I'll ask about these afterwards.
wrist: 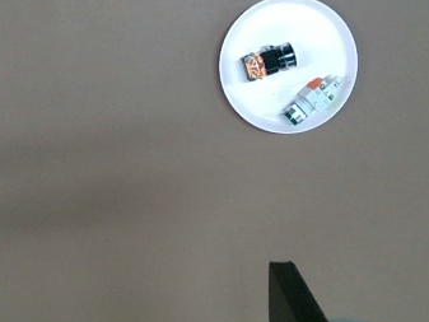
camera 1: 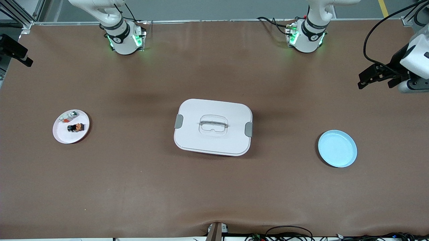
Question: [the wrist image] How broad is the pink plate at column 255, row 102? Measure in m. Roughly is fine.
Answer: 0.19 meters

